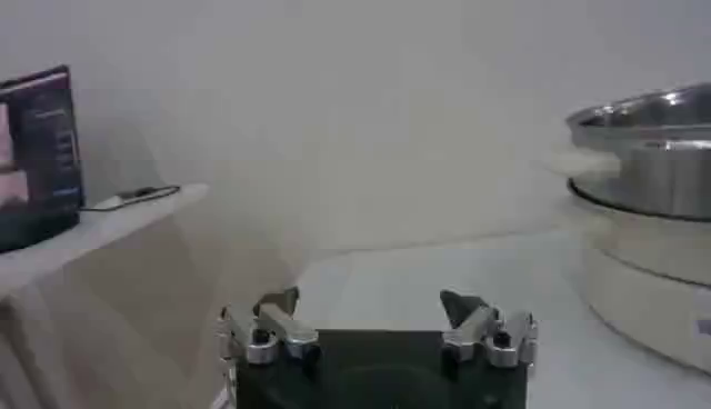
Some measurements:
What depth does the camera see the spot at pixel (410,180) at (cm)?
Approx. 69.5 cm.
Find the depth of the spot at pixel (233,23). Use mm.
Approx. 672 mm.
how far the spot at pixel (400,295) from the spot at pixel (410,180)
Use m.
Approx. 0.231 m.
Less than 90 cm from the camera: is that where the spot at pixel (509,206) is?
Yes.
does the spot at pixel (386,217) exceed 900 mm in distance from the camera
No.
